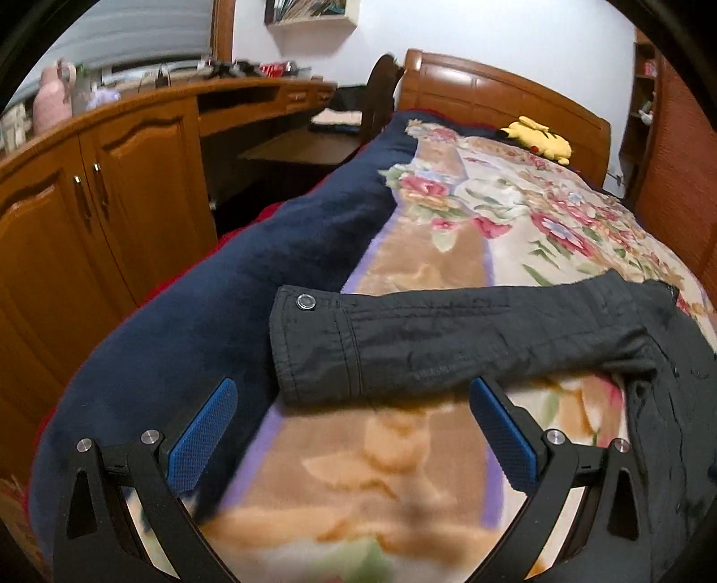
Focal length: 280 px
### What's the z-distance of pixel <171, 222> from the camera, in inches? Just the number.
24.5

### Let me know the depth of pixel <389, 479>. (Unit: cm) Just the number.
12.8

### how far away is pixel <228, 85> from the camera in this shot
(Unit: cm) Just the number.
61.3

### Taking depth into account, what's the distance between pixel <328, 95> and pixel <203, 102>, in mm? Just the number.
929

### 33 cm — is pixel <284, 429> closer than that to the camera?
yes

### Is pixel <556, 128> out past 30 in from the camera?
yes

